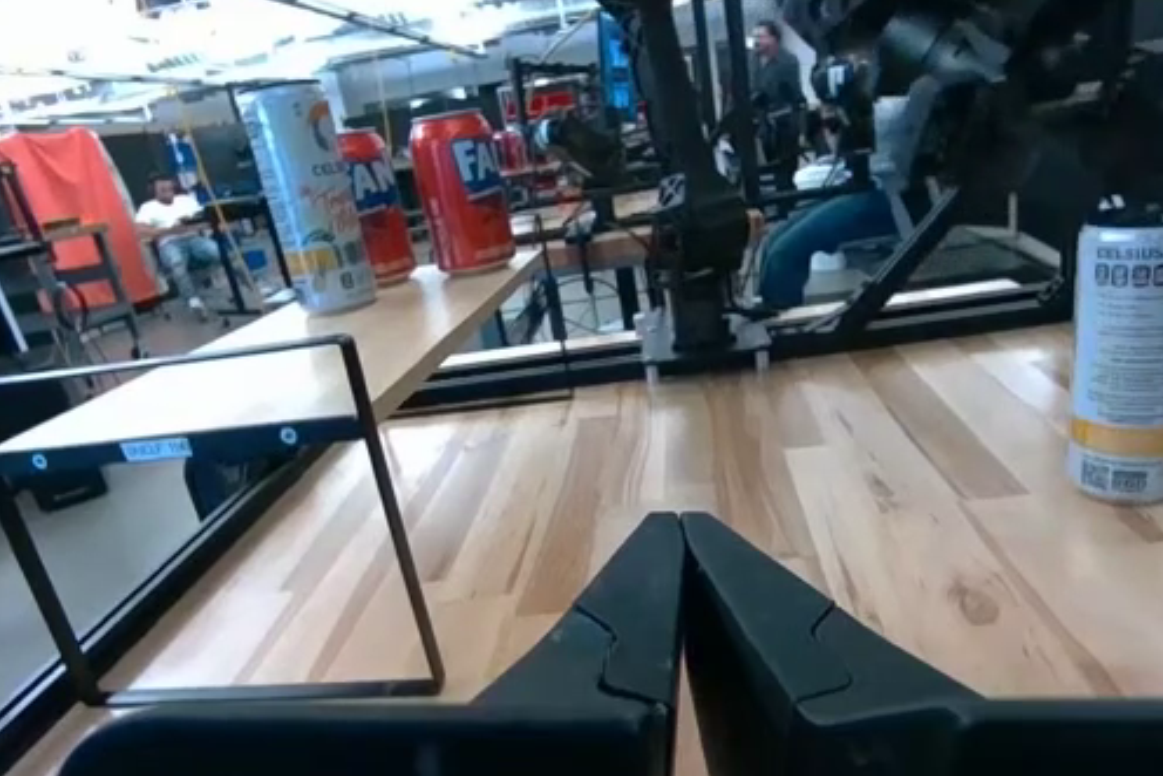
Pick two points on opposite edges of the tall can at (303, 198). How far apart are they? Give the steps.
True size ≈ 5.5 cm
Endpoints: (271, 208), (349, 185)
Apparent size = sqrt((349 - 271)^2 + (208 - 185)^2) = 81 px
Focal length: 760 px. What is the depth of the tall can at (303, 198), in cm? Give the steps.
Distance from the camera = focal length * true size / apparent size = 760 * 5.5 / 81 = 51.6 cm
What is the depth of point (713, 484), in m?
0.531
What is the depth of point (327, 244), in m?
0.528
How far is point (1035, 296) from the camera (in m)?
0.751
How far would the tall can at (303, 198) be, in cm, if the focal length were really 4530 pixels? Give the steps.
Distance from the camera = focal length * true size / apparent size = 4530 * 5.5 / 81 = 307.6 cm
